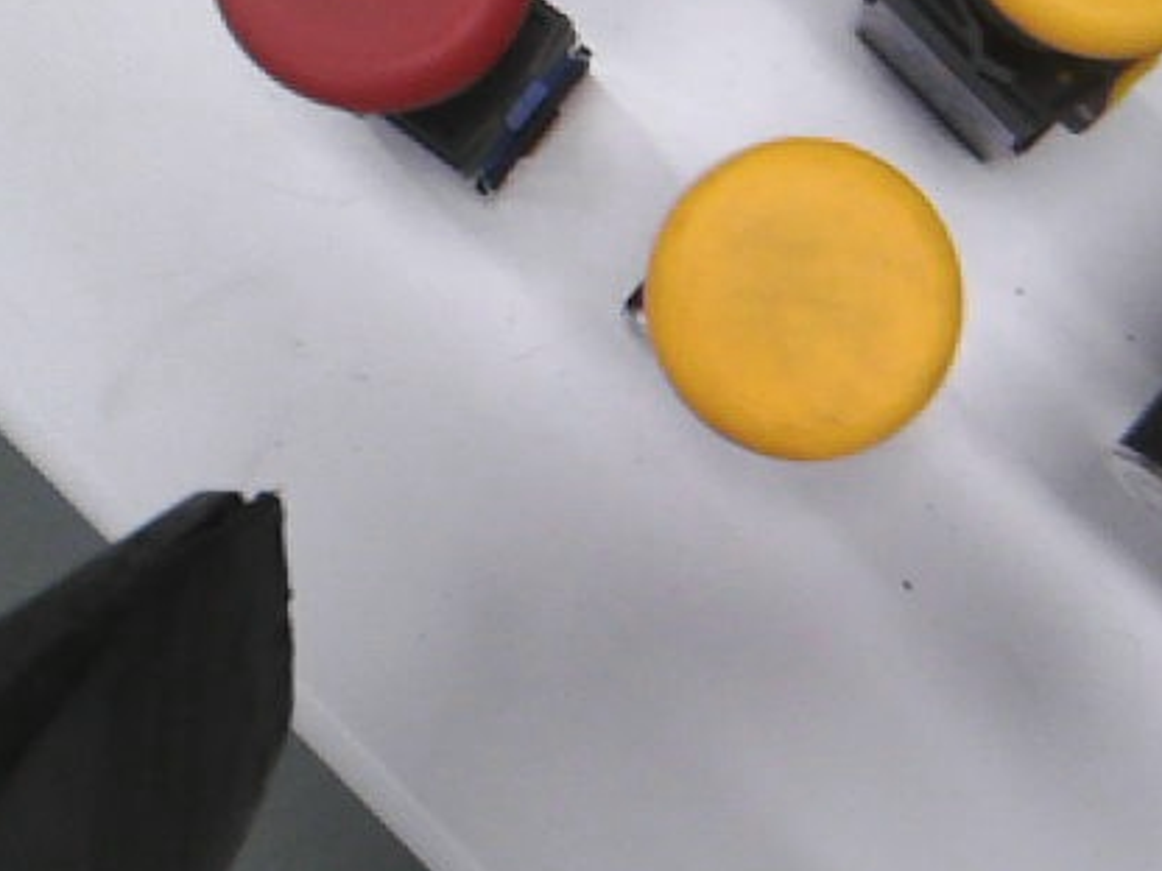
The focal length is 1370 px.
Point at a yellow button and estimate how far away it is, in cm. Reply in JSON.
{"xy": [803, 286], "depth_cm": 16.1}
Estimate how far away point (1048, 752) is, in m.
0.230
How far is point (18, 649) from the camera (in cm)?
7.3
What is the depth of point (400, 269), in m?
0.233
